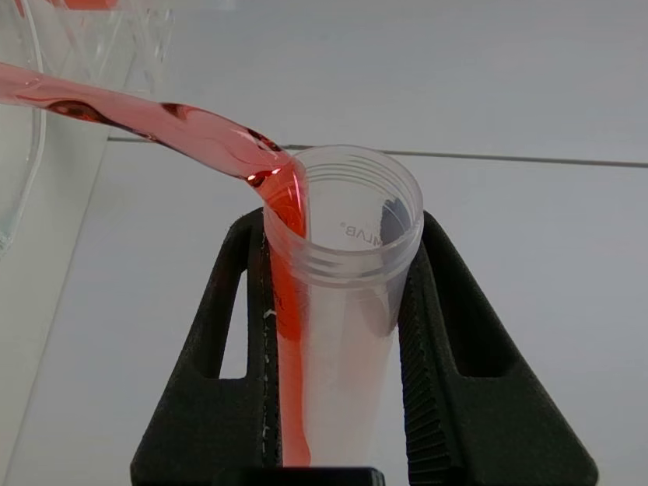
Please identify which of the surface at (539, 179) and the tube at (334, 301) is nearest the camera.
The tube at (334, 301)
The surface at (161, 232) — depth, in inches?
14.6 in
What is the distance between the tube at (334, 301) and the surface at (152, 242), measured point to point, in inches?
10.1 in
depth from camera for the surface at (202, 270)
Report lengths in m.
0.359 m
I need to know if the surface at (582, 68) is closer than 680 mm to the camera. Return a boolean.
True
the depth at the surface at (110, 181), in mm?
391 mm
